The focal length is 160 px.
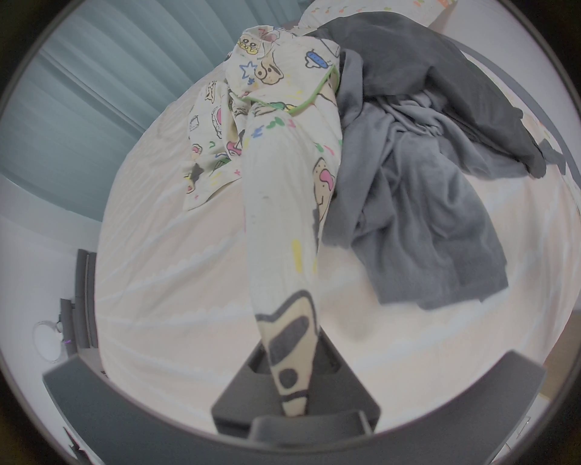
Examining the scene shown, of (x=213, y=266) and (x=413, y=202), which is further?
(x=213, y=266)

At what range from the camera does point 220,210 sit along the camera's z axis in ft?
0.609

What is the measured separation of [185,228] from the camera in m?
0.204

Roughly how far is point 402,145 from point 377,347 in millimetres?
156

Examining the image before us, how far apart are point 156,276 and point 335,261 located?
0.277 metres

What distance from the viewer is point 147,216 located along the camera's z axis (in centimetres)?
26.8

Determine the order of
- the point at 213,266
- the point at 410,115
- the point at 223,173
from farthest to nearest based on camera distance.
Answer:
the point at 223,173
the point at 213,266
the point at 410,115

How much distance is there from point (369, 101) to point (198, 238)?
244mm

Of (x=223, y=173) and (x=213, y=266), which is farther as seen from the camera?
(x=223, y=173)

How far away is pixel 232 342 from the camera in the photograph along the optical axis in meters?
0.137

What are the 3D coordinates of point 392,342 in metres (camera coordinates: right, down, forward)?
(0.080, 0.085, 0.093)

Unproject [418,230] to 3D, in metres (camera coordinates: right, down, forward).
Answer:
(0.092, -0.001, 0.092)

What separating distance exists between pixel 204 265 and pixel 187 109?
601mm

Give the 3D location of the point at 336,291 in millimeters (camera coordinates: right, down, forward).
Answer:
(38, 47, 119)

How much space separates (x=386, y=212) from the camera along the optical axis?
0.102 m

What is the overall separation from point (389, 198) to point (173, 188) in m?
0.332

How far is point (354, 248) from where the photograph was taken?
0.122 metres

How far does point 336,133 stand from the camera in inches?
4.20

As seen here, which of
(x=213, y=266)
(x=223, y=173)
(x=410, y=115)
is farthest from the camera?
(x=223, y=173)

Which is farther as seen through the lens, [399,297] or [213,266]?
[213,266]

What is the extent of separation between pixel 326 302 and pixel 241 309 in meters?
0.084

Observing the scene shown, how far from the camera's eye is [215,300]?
156mm

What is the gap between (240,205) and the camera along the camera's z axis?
0.176 metres
